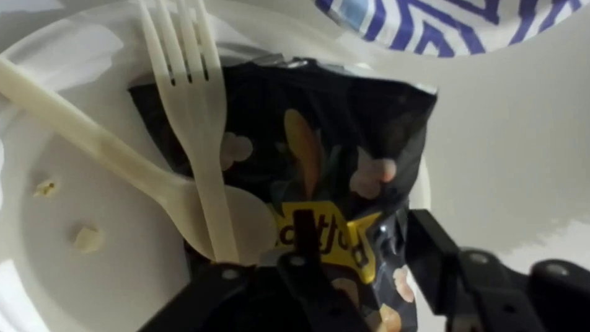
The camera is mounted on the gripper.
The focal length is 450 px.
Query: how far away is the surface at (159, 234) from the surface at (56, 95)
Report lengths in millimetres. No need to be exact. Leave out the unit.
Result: 85
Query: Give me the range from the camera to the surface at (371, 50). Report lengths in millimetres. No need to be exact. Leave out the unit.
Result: 199
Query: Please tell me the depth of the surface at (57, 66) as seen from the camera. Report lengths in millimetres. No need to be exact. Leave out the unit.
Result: 162
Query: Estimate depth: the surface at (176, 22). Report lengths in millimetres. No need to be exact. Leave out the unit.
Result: 162
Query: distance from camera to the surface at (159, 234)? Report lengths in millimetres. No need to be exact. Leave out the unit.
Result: 221
